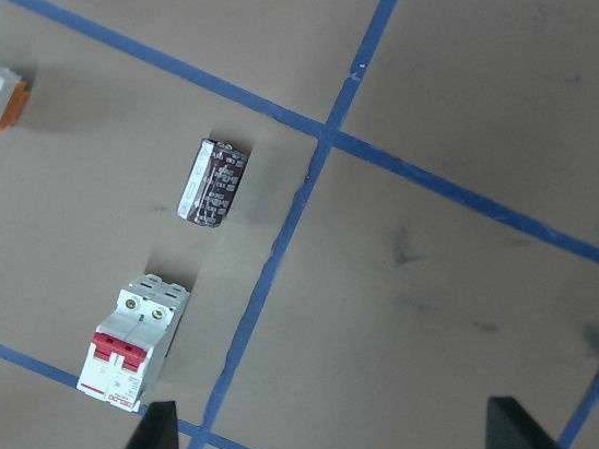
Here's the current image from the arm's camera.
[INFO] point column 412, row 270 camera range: 34.5 cm
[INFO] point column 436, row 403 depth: 36.1 cm
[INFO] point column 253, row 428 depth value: 36.9 cm
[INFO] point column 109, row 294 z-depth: 35.5 cm
